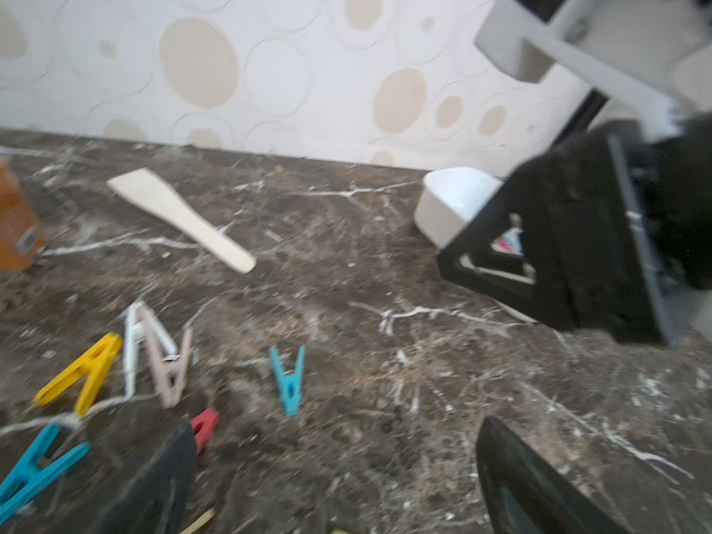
If you cropped rows off the top of the photo one at a time, which of the blue clothespin at pixel [27, 479] or the yellow clothespin at pixel [92, 364] would disappear first?
The yellow clothespin
Which side of the photo, bottom or top, should a crop start from so that the yellow clothespin at pixel [92, 364] disappears before the blue clothespin at pixel [27, 479]?
Top
I want a half-size crop that includes the yellow clothespin at pixel [92, 364]. Which half do I discard, right or left?
Right
